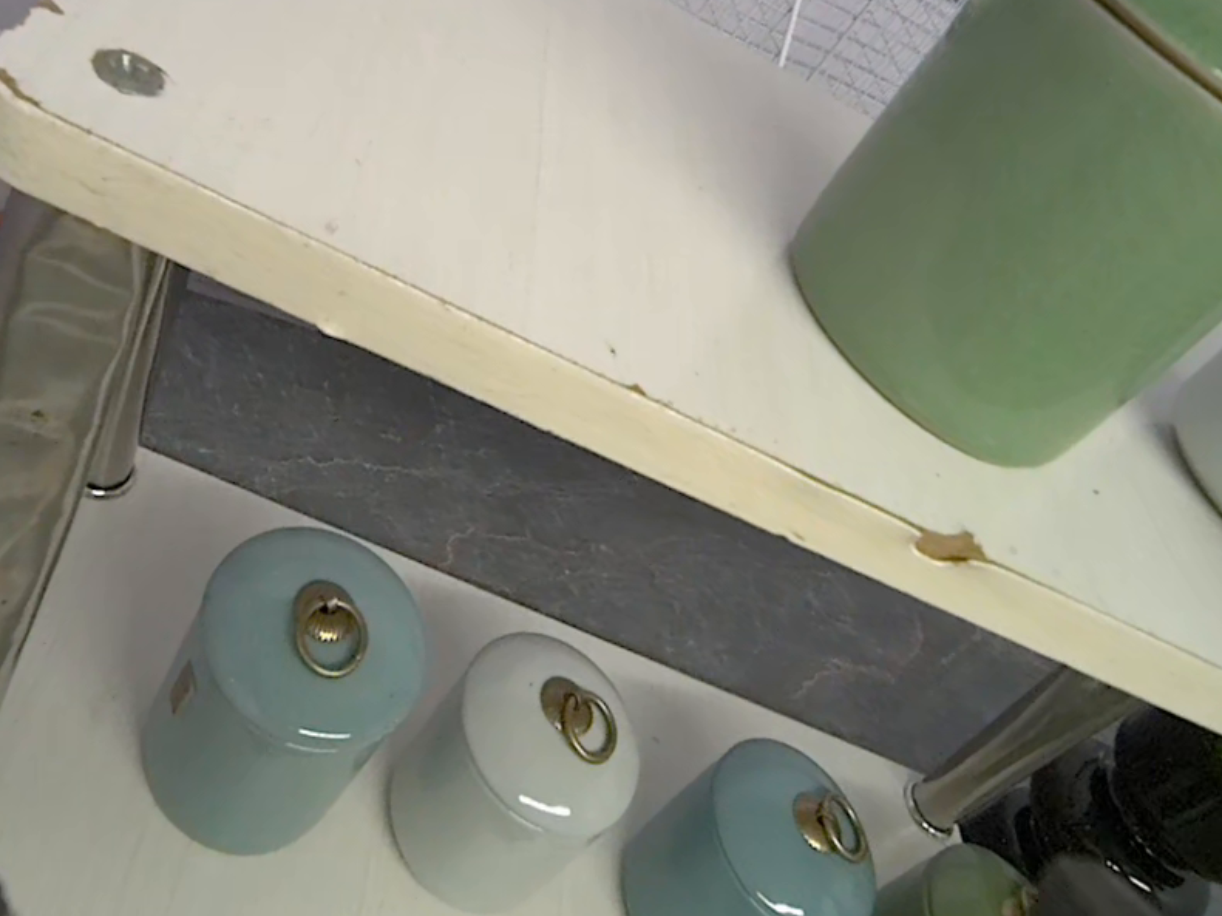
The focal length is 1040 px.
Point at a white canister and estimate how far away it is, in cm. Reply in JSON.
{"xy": [518, 771], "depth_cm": 36.5}
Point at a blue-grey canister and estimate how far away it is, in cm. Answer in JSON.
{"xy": [302, 669], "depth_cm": 33.9}
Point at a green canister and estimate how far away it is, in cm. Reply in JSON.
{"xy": [1125, 141], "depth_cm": 18.6}
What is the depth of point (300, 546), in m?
0.372
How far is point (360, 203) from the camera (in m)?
0.180
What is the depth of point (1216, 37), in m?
0.179
